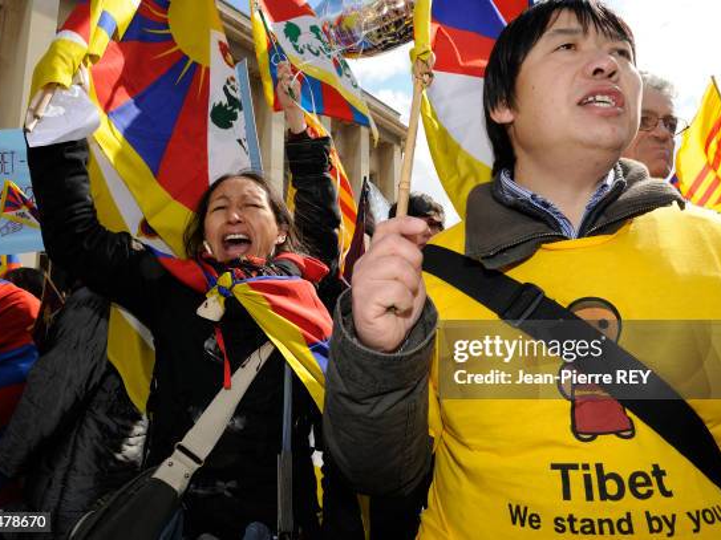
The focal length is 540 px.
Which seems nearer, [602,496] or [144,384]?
[602,496]

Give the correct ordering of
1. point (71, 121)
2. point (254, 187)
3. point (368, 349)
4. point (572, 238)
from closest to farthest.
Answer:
point (368, 349) < point (572, 238) < point (71, 121) < point (254, 187)

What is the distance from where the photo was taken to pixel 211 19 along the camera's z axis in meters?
2.77

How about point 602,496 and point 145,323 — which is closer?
point 602,496

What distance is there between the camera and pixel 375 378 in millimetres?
841

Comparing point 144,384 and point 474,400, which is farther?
point 144,384

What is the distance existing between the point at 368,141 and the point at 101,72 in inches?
642

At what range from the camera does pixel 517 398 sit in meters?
0.93

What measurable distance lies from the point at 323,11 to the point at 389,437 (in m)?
2.65

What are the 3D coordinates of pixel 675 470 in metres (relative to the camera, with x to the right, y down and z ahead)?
(0.50, 0.32, 0.85)

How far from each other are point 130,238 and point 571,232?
1.49m

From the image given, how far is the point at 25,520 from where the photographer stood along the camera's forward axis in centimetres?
187

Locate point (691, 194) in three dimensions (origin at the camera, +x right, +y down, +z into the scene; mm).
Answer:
(2291, -524, 3703)

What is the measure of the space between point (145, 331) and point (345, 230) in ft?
6.22

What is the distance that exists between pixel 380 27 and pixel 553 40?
1.79 m

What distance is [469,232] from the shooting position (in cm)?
112

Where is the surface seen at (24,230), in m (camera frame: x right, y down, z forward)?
(-3.28, -0.39, 5.28)

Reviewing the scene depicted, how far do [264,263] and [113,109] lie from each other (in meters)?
1.07

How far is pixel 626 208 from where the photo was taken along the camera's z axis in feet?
3.37

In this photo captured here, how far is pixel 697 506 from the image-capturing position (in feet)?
2.73

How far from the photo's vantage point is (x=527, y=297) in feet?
3.17

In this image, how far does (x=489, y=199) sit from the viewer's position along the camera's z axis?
1.17 metres

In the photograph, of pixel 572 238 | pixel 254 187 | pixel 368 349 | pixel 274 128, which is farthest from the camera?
pixel 274 128
